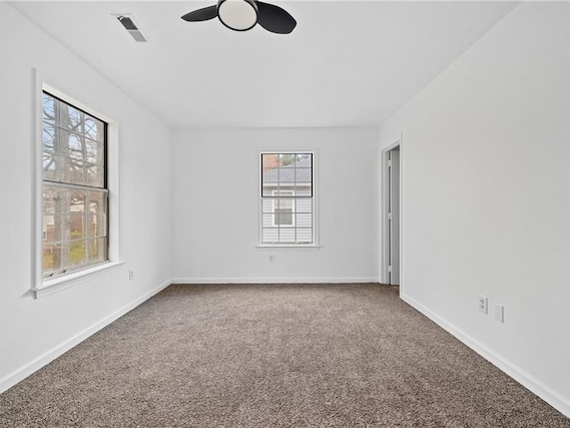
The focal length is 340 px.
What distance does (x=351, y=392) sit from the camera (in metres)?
2.08

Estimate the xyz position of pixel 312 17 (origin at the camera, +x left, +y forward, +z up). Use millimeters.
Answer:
(-186, 2330, 1363)

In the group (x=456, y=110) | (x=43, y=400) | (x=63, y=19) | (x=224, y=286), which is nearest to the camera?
(x=43, y=400)

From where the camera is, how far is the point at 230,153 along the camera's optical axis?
5322 millimetres

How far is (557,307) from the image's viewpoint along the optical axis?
6.41ft

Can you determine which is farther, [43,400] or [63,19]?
[63,19]

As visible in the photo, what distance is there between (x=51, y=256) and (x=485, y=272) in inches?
137

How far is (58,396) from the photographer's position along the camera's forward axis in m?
2.04

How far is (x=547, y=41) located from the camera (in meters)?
2.01

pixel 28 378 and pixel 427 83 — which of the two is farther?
pixel 427 83

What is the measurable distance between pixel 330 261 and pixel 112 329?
322 cm

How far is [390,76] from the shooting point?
335cm

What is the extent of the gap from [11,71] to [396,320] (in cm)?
382

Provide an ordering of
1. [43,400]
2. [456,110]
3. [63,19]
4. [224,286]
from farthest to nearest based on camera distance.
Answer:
[224,286] → [456,110] → [63,19] → [43,400]

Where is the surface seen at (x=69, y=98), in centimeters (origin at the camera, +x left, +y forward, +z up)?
(184, 282, 98)

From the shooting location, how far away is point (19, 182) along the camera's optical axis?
2247mm

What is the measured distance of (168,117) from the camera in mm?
4742

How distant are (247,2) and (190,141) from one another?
12.2 ft

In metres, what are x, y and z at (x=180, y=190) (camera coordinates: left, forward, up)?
(1.66, 5.32, 0.37)

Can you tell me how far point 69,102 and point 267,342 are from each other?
2716 millimetres

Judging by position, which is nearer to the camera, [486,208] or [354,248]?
[486,208]

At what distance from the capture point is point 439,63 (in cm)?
307

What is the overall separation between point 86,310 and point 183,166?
2.82 m
